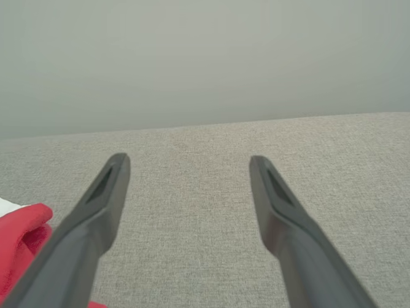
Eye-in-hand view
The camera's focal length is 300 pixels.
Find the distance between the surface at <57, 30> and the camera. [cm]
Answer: Maybe 54 cm.
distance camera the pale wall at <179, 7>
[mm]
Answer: 513 mm from the camera.
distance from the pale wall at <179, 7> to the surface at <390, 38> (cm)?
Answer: Straight line: 38 cm.
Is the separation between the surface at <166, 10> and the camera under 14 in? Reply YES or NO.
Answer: NO.
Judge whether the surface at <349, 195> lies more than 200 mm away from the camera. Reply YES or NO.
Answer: YES.
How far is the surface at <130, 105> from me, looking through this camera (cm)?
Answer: Around 64 cm.
